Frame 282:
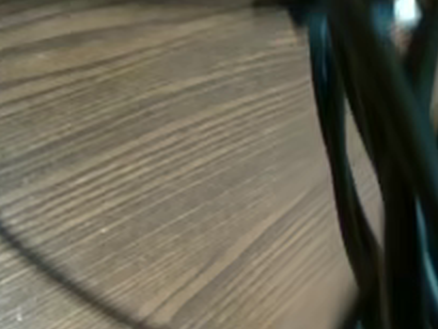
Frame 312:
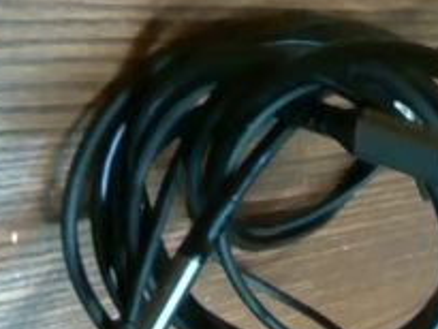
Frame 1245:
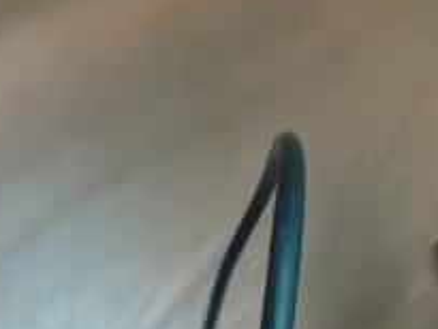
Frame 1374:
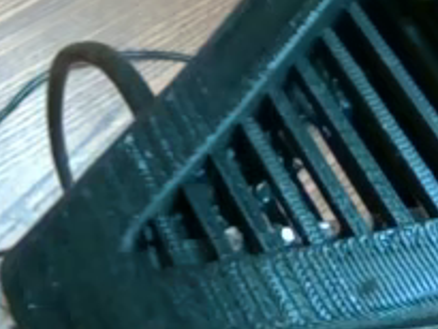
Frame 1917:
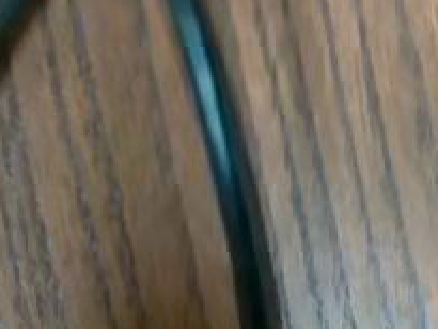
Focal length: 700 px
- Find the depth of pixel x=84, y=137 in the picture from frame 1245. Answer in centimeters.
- 55.0 centimeters.
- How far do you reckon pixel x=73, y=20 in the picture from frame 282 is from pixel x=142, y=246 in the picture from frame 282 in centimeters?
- 10.3 centimeters.
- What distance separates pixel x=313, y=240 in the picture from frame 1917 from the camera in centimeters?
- 11.3 centimeters.
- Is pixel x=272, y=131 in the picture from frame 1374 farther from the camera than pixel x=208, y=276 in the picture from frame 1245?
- No.
